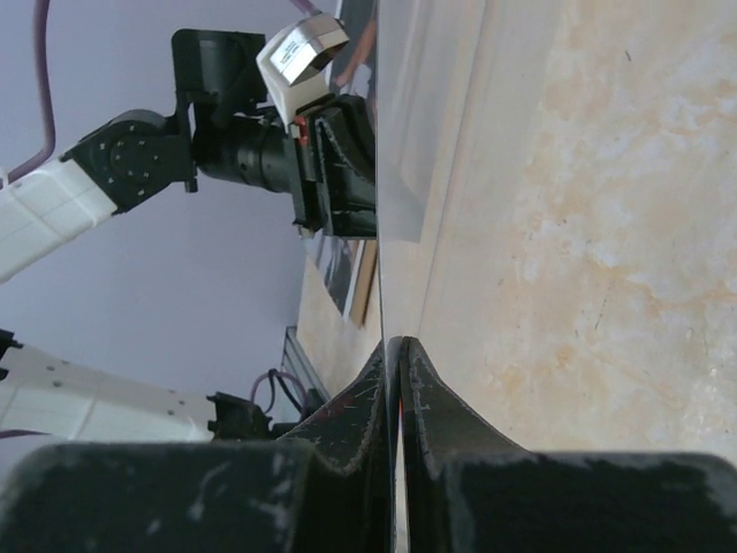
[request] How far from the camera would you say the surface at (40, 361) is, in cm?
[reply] Roughly 47 cm.
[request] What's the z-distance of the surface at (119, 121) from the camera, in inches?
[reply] Roughly 15 in.
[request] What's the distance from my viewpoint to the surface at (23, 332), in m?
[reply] Roughly 0.76 m.
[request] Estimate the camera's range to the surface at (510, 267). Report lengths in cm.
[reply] Roughly 30 cm.
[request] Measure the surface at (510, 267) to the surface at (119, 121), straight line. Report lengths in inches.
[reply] Roughly 12 in.
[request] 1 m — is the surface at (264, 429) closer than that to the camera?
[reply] Yes.
